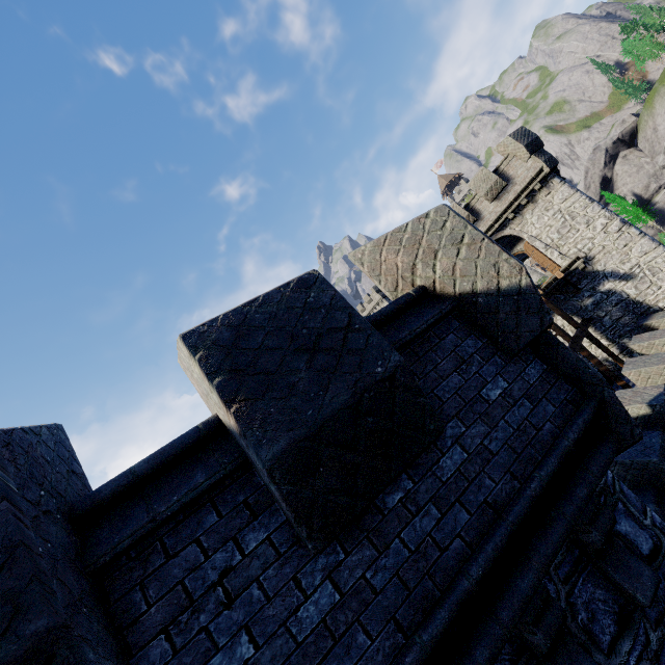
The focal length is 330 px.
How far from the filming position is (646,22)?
7025cm

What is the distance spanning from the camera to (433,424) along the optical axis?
2.68 meters

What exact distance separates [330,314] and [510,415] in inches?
78.8

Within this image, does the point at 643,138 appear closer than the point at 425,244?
No

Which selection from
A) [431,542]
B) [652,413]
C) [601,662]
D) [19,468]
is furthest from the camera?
[652,413]

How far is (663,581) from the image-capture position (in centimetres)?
307

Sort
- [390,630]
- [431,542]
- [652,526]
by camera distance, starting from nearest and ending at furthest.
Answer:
[390,630]
[431,542]
[652,526]

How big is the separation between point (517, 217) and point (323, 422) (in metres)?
23.0

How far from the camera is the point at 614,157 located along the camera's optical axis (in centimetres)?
6794

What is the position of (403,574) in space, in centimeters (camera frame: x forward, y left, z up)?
(236, -51, -172)

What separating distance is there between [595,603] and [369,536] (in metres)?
2.22

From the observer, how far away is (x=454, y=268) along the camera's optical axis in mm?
3818

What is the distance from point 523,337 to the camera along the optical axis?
3.50 metres

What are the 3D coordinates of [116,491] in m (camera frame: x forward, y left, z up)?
(2.36, 1.53, -1.13)

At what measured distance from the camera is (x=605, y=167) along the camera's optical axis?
69000 mm

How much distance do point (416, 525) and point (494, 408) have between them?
4.42ft

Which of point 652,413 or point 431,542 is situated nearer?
point 431,542

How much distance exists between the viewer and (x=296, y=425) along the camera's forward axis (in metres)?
2.27

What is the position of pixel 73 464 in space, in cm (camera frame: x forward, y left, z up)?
(281, 219, -112)

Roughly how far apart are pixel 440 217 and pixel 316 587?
148 inches

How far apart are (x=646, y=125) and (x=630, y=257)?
69.8 metres

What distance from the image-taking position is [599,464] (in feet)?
10.3
